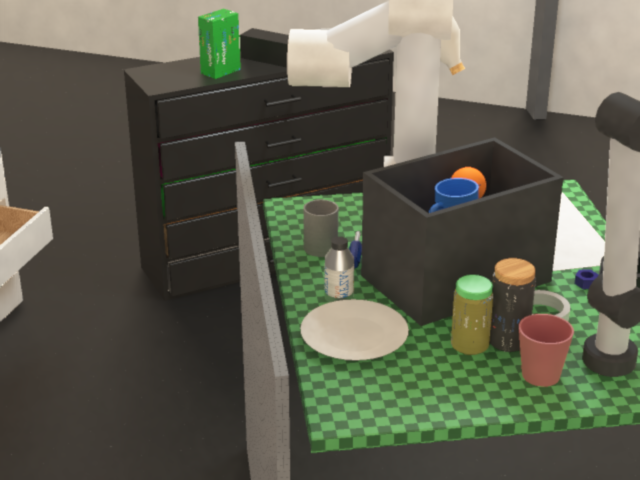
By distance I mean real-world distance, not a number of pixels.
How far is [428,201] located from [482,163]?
0.13 metres

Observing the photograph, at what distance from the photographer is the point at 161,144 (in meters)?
3.17

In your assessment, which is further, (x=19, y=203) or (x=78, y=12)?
(x=78, y=12)

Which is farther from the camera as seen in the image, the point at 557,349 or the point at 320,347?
the point at 320,347

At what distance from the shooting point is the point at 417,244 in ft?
6.59

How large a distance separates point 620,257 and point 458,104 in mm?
2921

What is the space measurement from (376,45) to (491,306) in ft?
1.89

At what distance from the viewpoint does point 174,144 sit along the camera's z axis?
318.7 cm

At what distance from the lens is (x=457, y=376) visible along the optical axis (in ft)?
6.37

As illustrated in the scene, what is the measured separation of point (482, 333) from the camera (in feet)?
6.46

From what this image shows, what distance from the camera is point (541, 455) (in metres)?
2.81

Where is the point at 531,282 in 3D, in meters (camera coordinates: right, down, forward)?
(0.353, 0.071, 1.944)

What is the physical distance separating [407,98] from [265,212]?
41.8 centimetres

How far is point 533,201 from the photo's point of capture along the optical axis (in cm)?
207.9

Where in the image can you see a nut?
(585, 278)

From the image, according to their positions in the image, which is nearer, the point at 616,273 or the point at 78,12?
the point at 616,273

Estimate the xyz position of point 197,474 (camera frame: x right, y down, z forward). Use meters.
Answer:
(-0.290, 0.555, 2.755)

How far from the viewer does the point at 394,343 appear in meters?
2.00

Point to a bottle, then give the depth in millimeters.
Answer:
(339, 271), 2098 millimeters
